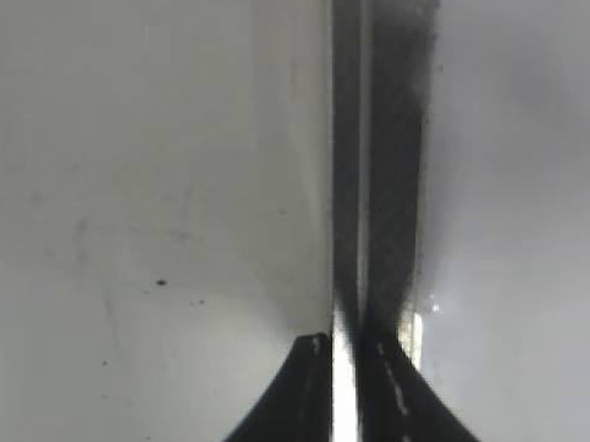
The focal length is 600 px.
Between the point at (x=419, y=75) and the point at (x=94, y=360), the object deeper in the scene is the point at (x=94, y=360).
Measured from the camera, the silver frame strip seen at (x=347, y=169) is 0.106m away.
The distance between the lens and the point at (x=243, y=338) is 0.122m.
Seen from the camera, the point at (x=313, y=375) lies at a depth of 0.098m.
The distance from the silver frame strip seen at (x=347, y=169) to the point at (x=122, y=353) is 0.060m.
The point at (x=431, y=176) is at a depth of 0.106m.
